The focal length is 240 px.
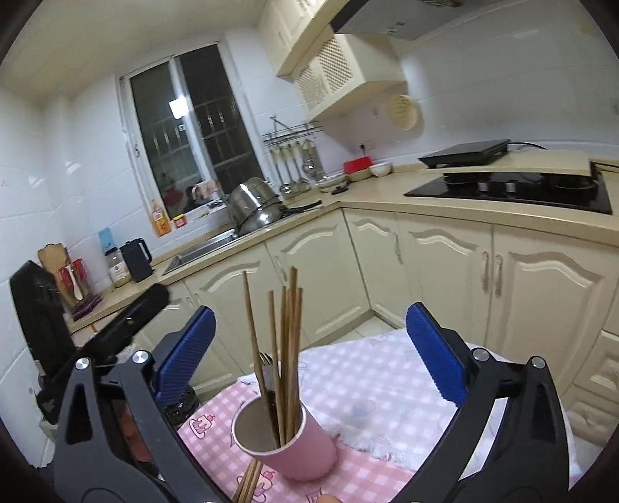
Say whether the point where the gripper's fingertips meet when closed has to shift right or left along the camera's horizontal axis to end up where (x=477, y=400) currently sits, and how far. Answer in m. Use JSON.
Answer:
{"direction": "right", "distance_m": 0.047}

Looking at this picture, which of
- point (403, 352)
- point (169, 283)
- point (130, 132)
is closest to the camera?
point (403, 352)

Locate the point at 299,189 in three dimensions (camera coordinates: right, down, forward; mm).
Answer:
(-91, -351, 1705)

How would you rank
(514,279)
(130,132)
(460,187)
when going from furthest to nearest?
(130,132), (460,187), (514,279)

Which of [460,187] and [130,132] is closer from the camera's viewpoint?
[460,187]

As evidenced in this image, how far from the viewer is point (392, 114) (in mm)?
1267

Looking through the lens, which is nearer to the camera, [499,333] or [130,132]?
[499,333]

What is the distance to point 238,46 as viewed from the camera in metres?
1.344

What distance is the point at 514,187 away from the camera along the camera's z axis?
0.465 meters

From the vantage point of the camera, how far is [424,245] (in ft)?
2.558

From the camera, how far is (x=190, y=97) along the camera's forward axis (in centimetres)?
138.3

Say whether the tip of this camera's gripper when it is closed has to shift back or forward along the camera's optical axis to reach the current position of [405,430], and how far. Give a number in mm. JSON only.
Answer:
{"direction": "forward", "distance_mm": 70}

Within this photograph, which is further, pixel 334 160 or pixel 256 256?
pixel 334 160

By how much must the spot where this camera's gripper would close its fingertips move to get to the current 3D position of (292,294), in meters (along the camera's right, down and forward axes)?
(-0.019, 0.015, 0.085)

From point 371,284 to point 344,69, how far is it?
1.197 m

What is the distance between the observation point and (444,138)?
105.1 centimetres

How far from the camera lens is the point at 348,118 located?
1.686 meters

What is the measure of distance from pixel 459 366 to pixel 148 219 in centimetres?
173.1

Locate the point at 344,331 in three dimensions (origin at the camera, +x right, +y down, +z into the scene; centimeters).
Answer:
(20.1, 56.6, 137.0)

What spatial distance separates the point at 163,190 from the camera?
4.726 ft

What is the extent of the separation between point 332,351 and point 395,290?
788mm

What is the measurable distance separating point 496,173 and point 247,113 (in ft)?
5.223

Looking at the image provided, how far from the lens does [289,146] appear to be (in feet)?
5.378

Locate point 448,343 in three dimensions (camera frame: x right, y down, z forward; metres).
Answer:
(0.053, 0.041, 0.075)

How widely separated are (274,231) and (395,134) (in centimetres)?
98.3

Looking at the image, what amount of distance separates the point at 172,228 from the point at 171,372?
1.679 m

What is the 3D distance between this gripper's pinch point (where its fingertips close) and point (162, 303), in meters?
0.107
